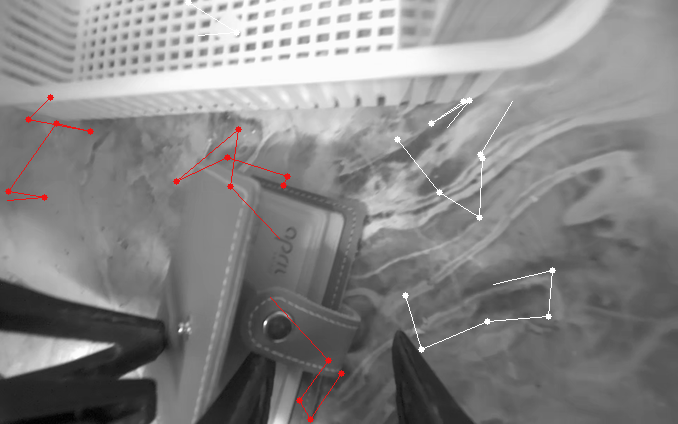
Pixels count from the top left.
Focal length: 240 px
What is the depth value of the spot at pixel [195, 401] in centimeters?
6.6 cm
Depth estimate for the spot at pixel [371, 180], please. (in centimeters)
10.5 cm
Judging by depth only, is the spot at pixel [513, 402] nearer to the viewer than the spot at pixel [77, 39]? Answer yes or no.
Yes
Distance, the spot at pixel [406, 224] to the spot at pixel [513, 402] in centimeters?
7.1 cm
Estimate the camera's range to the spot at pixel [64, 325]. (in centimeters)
7.9 cm
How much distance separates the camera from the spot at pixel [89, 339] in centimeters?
8.3 cm
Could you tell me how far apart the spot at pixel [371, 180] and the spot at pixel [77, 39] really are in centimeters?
21.2 cm
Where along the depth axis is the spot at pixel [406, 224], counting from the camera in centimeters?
10.0 cm
